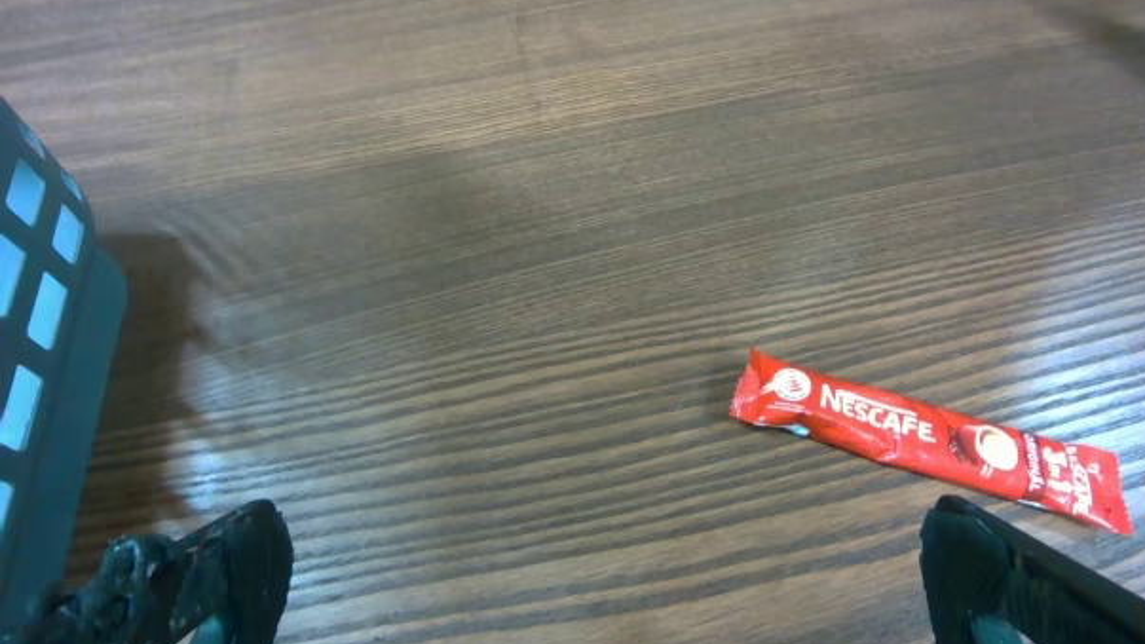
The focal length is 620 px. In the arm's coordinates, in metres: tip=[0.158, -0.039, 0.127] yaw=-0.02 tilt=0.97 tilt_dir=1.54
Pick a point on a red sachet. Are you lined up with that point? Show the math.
Red sachet: pixel (1056, 475)
Where the gripper would land, going straight down: (597, 603)
Offset right in the image ≈ 0.179 m
Offset up in the image ≈ 0.047 m
Image right, in the arm's axes = (cos(yaw), sin(yaw)) = (cos(-0.02), sin(-0.02)) = (1.000, -0.020)
Image up, in the arm's axes = (-sin(yaw), cos(yaw)) = (0.020, 1.000)
Move = offset right × image right + offset up × image up = 0.179 × (1.000, -0.020) + 0.047 × (0.020, 1.000) = (0.180, 0.043) m
New position = tip + move = (0.158, -0.039) + (0.180, 0.043) = (0.338, 0.004) m
Distance to move = √(0.180² + 0.043²) = 0.185 m
Lined up (within 0.02 m)? 0.185 ≥ 0.02, so no
